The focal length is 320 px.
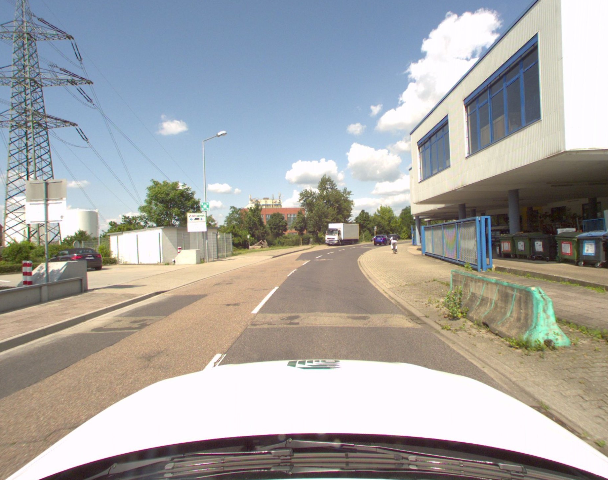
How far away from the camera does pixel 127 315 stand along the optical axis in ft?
23.5

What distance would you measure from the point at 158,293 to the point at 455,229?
41.7ft

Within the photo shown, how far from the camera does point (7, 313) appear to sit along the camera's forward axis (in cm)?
723

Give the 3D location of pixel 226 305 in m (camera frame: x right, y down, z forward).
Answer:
(-1.87, 1.56, 7.77)

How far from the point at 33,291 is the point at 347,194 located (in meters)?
54.3

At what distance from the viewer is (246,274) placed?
14731 mm

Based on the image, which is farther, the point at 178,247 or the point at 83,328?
the point at 178,247

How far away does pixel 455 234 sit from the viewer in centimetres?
1486

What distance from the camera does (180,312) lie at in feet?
23.6

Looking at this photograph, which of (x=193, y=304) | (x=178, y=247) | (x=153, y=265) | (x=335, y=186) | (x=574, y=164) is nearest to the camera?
(x=193, y=304)

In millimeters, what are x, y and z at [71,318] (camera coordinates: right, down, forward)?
(-4749, 1580, 6624)

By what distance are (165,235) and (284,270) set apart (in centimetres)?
1247

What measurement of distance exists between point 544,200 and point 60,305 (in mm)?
39320

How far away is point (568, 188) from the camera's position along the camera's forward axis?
23.0 m

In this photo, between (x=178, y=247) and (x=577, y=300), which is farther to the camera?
(x=178, y=247)

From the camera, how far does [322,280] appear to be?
11929mm

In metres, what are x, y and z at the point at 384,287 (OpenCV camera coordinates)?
(2.51, 1.47, 10.06)

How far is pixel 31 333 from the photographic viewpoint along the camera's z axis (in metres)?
5.64

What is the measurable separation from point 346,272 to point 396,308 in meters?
7.42

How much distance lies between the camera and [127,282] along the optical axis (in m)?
12.4

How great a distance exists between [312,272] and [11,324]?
1044 cm

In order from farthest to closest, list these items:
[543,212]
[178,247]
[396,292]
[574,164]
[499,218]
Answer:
[499,218]
[543,212]
[178,247]
[574,164]
[396,292]
